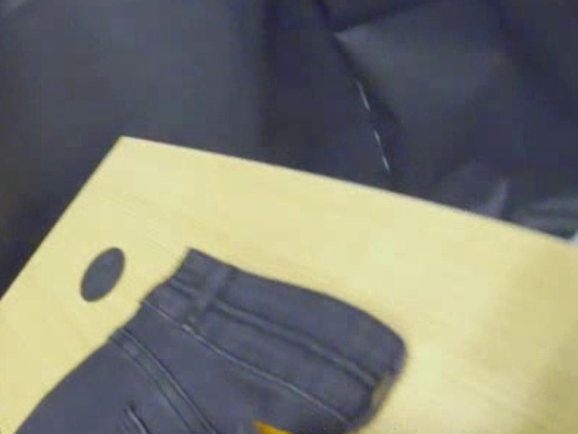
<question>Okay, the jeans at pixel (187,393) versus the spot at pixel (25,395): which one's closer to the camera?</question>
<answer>The jeans at pixel (187,393).</answer>
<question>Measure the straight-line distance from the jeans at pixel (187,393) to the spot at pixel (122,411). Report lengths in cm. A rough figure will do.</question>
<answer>About 5 centimetres.</answer>
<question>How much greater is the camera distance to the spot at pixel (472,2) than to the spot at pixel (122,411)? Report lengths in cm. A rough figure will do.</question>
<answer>About 42 centimetres.</answer>
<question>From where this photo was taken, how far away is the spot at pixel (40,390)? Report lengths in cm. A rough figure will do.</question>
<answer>About 31 centimetres.</answer>
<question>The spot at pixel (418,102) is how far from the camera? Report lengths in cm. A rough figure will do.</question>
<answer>About 81 centimetres.</answer>
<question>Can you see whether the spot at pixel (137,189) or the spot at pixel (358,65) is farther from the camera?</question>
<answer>The spot at pixel (358,65).</answer>
